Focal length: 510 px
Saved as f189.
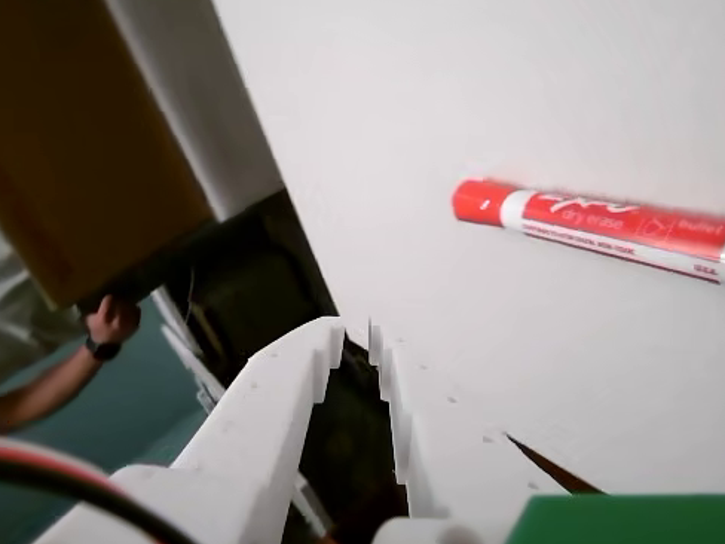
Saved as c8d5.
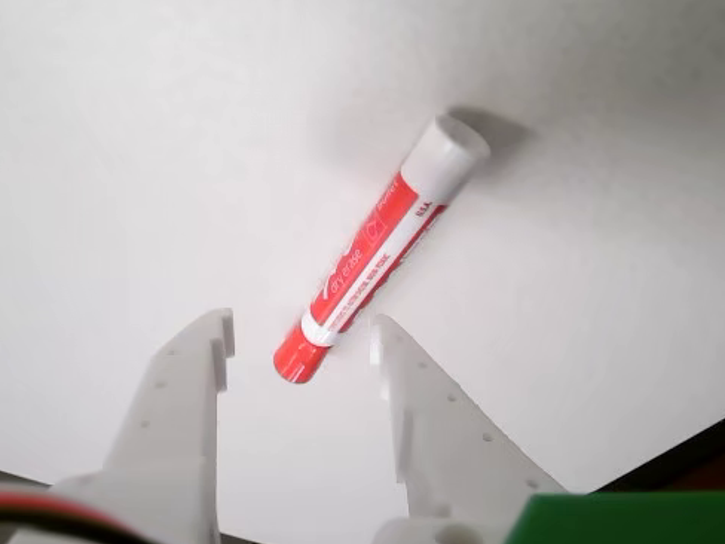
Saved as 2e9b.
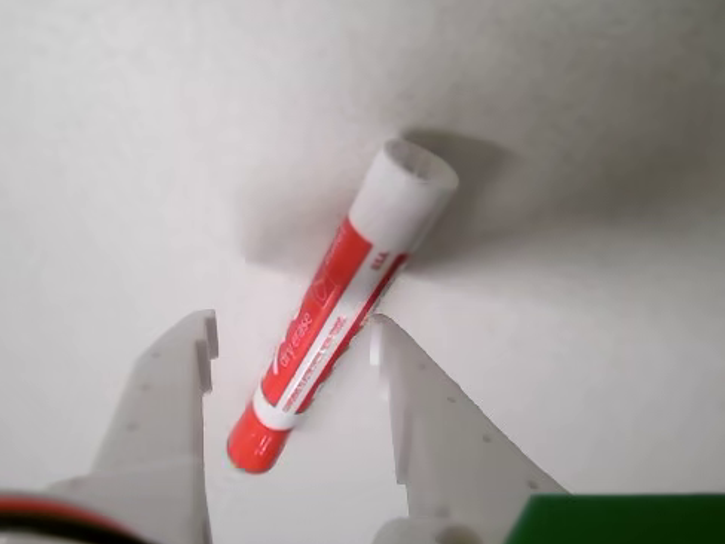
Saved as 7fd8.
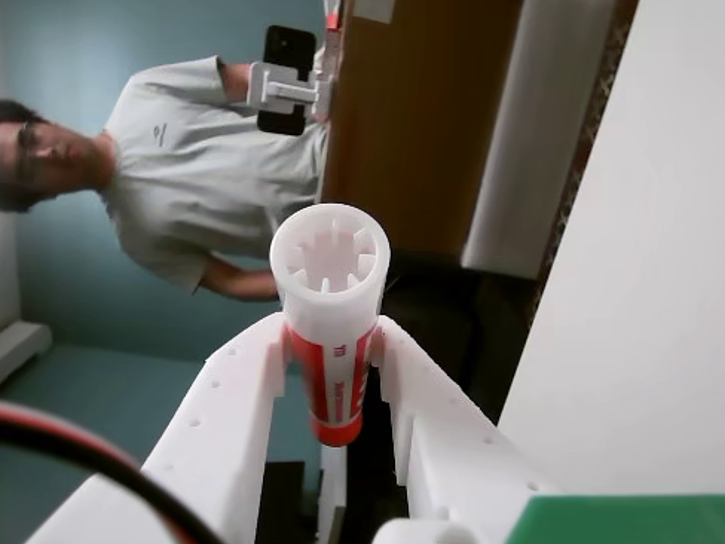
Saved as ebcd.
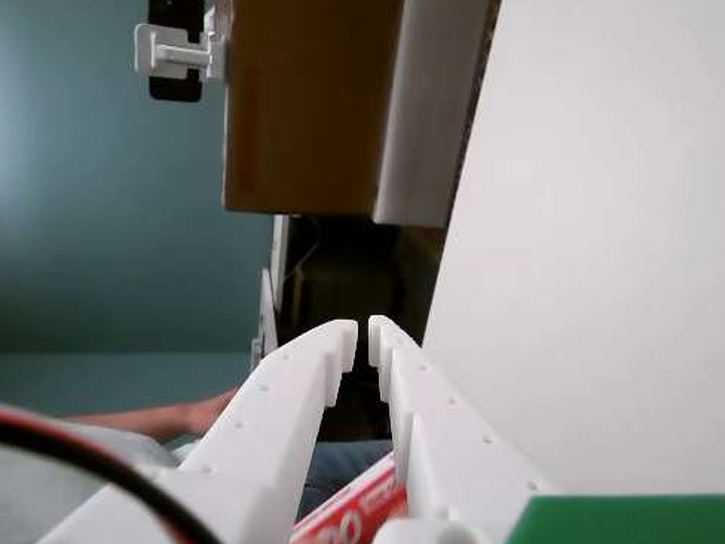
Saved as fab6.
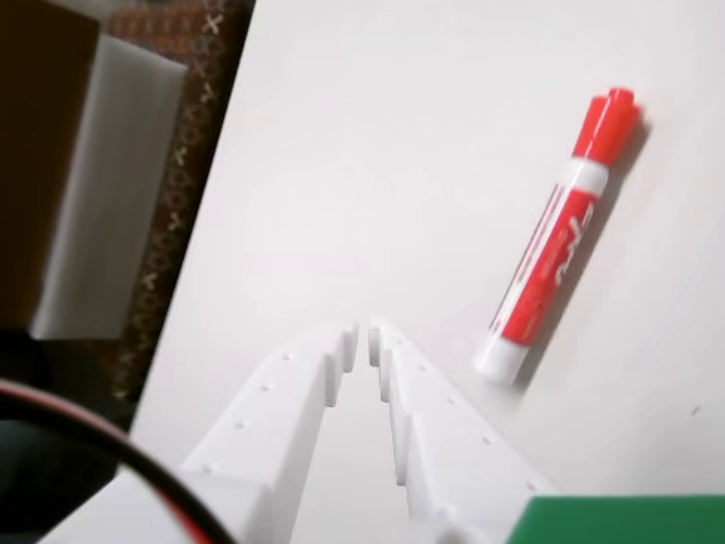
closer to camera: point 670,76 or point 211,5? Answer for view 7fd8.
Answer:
point 670,76
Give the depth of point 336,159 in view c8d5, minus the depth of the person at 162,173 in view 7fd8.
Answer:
-1.070 m
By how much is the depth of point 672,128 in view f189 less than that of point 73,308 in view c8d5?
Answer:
0.061 m
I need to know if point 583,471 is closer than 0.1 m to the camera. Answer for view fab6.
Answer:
no
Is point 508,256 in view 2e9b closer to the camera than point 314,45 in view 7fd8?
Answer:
yes
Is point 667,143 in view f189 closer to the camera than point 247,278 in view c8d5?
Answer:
yes
